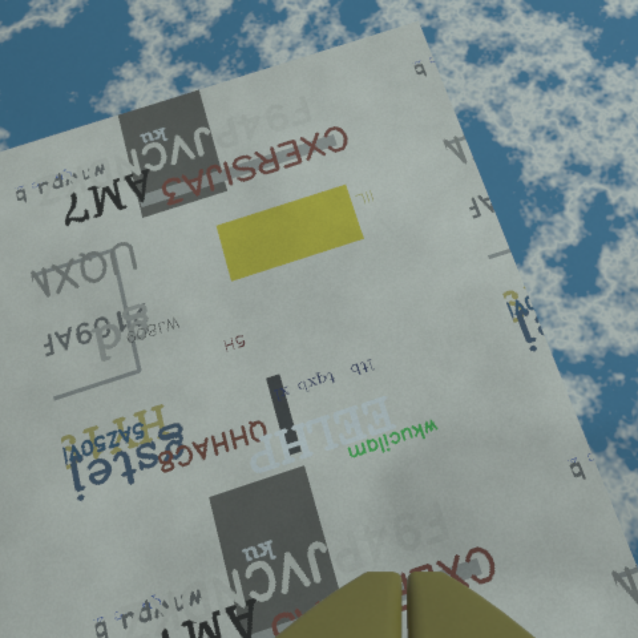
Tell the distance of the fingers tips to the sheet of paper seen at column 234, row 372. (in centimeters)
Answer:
11.9 centimeters
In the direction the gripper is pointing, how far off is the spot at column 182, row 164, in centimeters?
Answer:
13.3 centimeters
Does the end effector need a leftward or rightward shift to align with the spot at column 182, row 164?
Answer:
left
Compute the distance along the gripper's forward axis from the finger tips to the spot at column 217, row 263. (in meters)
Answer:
0.118 meters
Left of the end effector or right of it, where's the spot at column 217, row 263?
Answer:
left
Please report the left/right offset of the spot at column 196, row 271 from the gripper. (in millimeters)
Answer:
70 millimeters to the left
